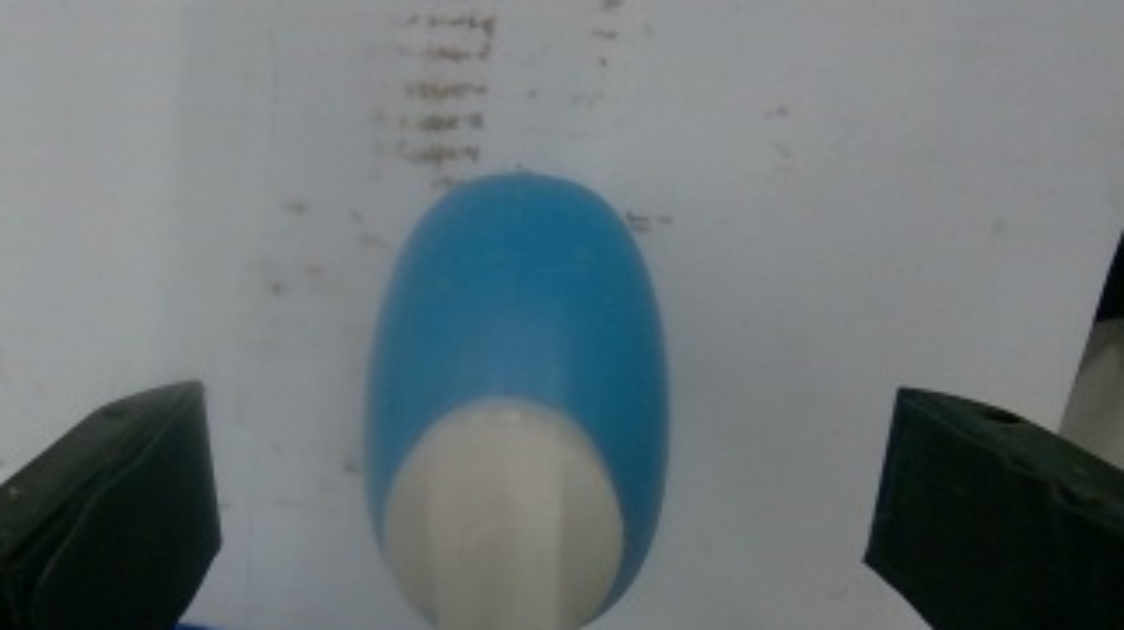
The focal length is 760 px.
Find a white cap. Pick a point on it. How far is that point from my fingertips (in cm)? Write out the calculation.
Where the fingertips would meet: pixel (531, 414), depth: about 11.4 cm
White cap: pixel (505, 551), depth: about 9.5 cm
Ahead = object depth - fingertip depth = 9.5 - 11.4 = -1.9 cm
Right of the fingertips: about -0.5 cm
Down from the fingertips: about 1.6 cm
Straight-line distance = sqrt(ahead^2 + right^2 + down^2) = sqrt((-1.9)^2 + (-0.5)^2 + 1.6^2) = 2.5 cm
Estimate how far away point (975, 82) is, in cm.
25.2
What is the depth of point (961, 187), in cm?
25.9
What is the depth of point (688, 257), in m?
0.27
